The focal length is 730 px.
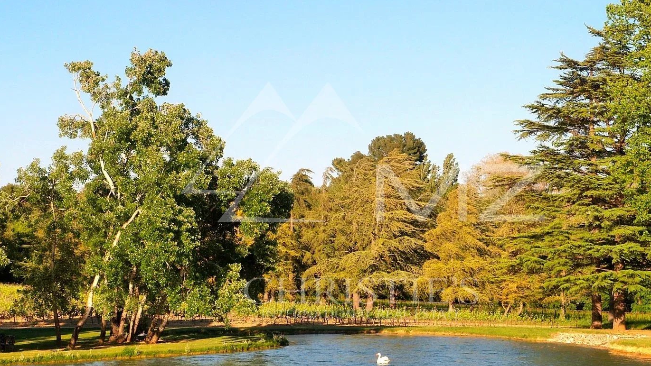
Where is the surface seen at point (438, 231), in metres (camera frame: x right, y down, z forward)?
(10.11, 4.29, 64.86)

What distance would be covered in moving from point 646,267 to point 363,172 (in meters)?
31.0

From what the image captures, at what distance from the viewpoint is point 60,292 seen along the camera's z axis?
39261 millimetres

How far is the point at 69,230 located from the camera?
3957cm

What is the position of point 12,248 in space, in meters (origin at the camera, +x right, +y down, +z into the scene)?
(-16.53, 3.46, 39.60)

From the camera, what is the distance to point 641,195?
4052 cm

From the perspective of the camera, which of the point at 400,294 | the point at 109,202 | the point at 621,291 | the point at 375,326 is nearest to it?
the point at 109,202

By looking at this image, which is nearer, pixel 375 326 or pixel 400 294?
pixel 375 326

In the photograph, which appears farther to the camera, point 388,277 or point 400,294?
point 400,294

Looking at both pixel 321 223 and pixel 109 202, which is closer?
pixel 109 202

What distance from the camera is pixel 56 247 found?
129ft

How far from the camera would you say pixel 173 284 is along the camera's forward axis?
126 feet

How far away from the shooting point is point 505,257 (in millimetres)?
52907

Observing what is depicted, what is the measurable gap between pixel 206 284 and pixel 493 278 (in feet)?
80.5

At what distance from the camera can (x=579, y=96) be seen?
1973 inches

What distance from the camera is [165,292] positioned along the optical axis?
129ft

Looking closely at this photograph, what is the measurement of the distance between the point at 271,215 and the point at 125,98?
10.5 m

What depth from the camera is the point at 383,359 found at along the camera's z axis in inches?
1362

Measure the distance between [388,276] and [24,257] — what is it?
34342 mm

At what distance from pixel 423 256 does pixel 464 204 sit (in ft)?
30.5

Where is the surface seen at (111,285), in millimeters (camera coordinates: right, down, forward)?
(-11019, 5311, 38340)

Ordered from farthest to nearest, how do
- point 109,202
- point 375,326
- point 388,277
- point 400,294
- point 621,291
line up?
1. point 400,294
2. point 388,277
3. point 375,326
4. point 621,291
5. point 109,202

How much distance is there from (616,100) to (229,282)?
81.9 feet
